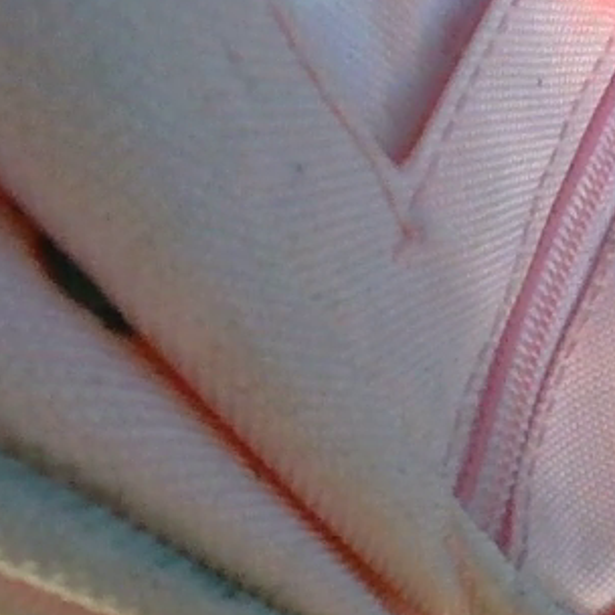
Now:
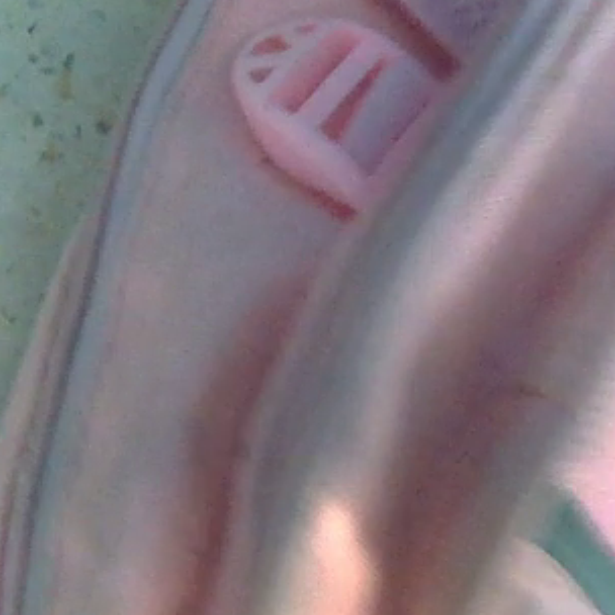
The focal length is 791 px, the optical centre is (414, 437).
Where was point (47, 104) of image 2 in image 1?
out of view
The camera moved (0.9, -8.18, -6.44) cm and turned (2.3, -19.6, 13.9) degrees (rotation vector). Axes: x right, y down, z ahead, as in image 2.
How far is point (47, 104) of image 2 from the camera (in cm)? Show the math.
In image 1: out of view, so can't triangulate
Depth by eye ≈ 16.4 cm
